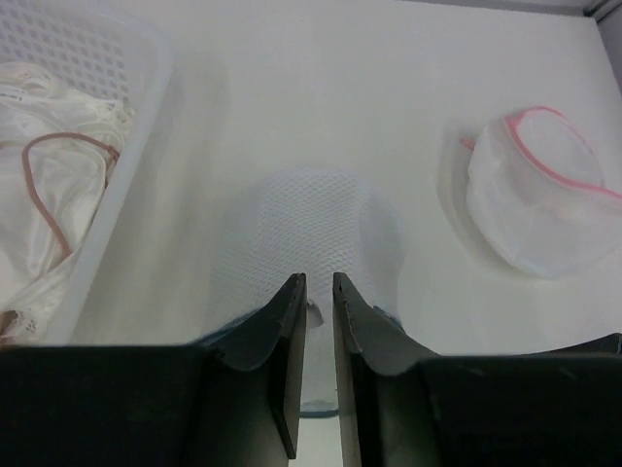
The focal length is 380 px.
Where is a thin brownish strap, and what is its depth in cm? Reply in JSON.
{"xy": [56, 231], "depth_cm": 26.6}
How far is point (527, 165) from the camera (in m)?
0.413
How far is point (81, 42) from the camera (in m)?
0.323
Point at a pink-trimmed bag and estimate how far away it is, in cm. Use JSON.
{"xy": [540, 203], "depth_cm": 43.7}
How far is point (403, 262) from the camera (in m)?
0.427
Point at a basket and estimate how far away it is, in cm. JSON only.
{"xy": [111, 55], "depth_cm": 33.0}
